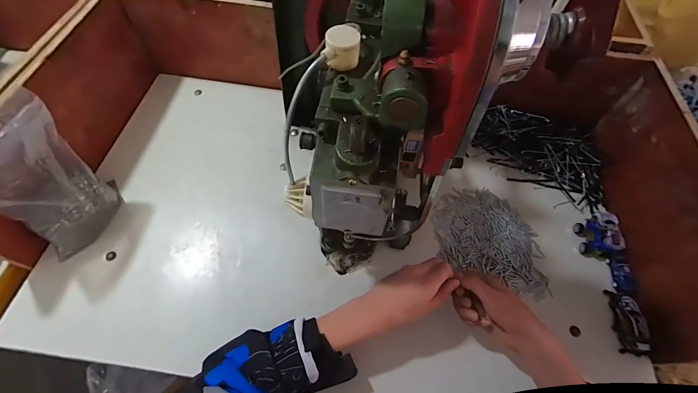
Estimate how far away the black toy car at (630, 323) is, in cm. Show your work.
Edges: (619, 293), (638, 356)
Actual span ≈ 10.6 cm
Span in pixels = √((638 − 619)² + (356 − 293)²) = 66 px
Focal length ≈ 320 px
Distance = focal length × actual span ÷ span in pixels = 320 × 10.6 ÷ 66 = 51.4 cm
